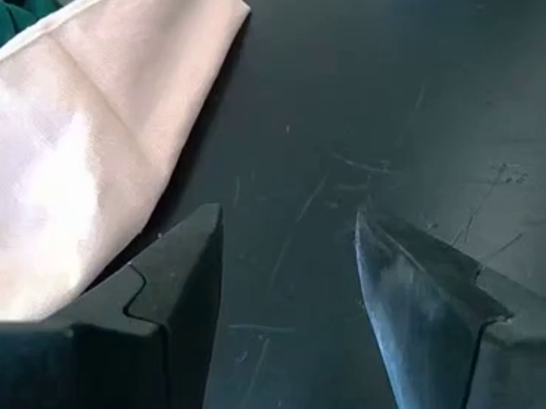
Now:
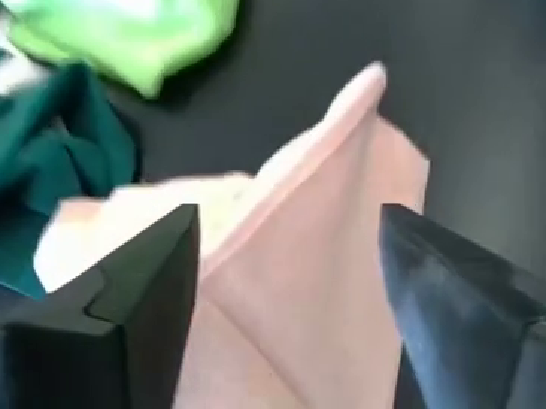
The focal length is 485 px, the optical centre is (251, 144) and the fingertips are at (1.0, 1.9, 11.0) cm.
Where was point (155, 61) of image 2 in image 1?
out of view
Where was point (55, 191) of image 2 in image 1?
out of view
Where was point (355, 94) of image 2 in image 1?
out of view
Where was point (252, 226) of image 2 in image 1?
[84, 5]
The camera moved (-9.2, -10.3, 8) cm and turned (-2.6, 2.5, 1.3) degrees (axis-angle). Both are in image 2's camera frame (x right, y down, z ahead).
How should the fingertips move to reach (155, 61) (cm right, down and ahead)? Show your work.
In image 1: out of view, so can't triangulate
Depth ≈ 26.1 cm
Right of the camera = (x − centre x) × depth / focal length = (155 − 251) × 26.1 / 485 = -5.2 cm
Down from the camera = (y − centre y) × depth / focal length = (61 − 144) × 26.1 / 485 = -4.5 cm
From the fingertips = (right, down, depth) − fingertips = (-5.2, -4.5, 26.1) − (1.0, 1.9, 11.0) = (-6.2, -6.4, 15.1) cm
Between the fingers? no
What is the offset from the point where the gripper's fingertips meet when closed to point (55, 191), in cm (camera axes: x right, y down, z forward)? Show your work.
In image 1: out of view, so can't triangulate
Depth ≈ 23.3 cm
Right of the camera = (x − centre x) × depth / focal length = (55 − 251) × 23.3 / 485 = -9.4 cm
Down from the camera = (y − centre y) × depth / focal length = (191 − 144) × 23.3 / 485 = 2.3 cm
From the fingertips = (right, down, depth) − fingertips = (-9.4, 2.3, 23.3) − (1.0, 1.9, 11.0) = (-10.4, 0.4, 12.3) cm
Between the fingers? no
